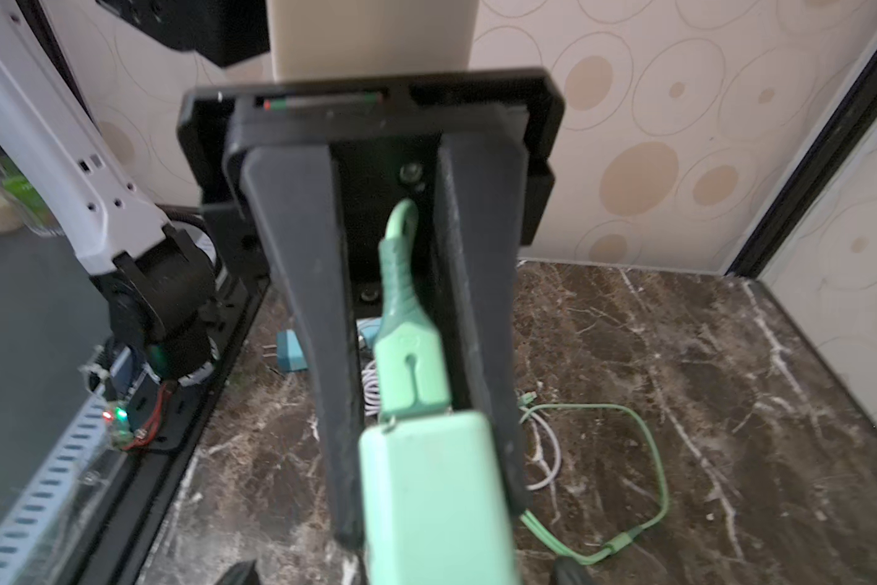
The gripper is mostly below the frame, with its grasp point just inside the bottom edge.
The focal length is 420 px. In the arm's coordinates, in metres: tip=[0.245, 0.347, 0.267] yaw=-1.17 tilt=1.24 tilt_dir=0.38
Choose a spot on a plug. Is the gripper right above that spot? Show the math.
Plug: at (440, 541)
Going straight down, the gripper lands at: (399, 579)
Offset right in the picture ≈ 0.005 m
Offset up in the picture ≈ -0.003 m
Picture right, in the arm's axes = (cos(yaw), sin(yaw)) = (cos(-1.17), sin(-1.17)) = (0.390, -0.921)
Picture up, in the arm's axes = (-sin(yaw), cos(yaw)) = (0.921, 0.390)
Move = offset right · picture right + offset up · picture up = 0.005 · (0.390, -0.921) + (-0.003) · (0.921, 0.390) = (-0.001, -0.006) m
Target = tip + move = (0.245, 0.347) + (-0.001, -0.006) = (0.244, 0.341) m
Distance to move = √((-0.001)² + (-0.006)²) = 0.006 m
Lined up (within 0.02 m)? 0.006 < 0.02, so yes
